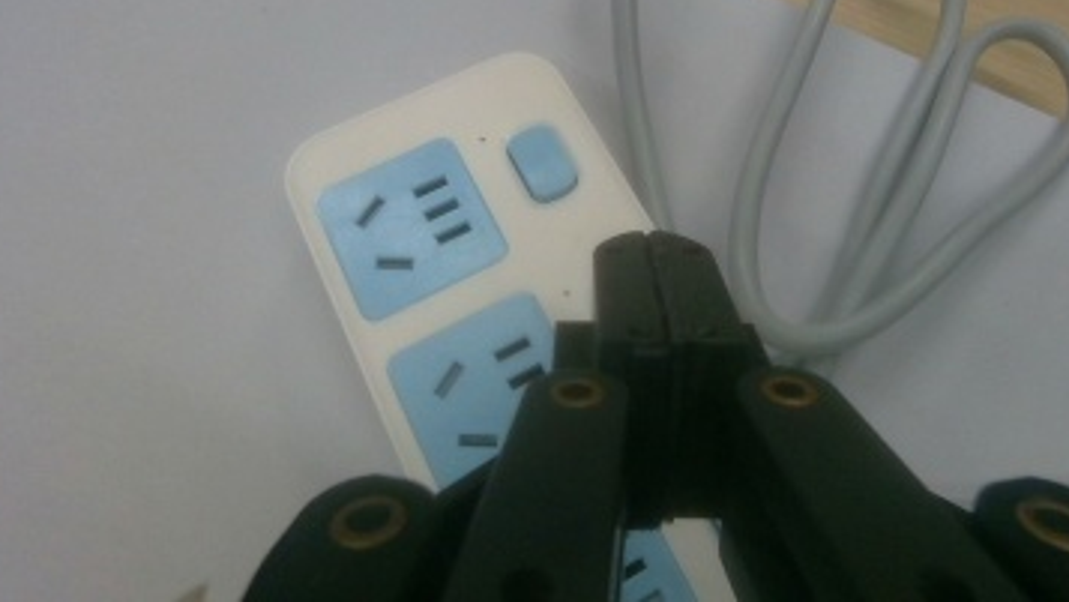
[request] Camera-to-power strip range? I need it in cm.
[reply] 14.9 cm
[request] Length of the blue switch? I need it in cm.
[reply] 1.8 cm
[request] Edge to edge, how wide is the blue switch? I need it in cm.
[reply] 1.2 cm
[request] How far away from the viewer does the blue switch sit? I need it in cm.
[reply] 15.0 cm
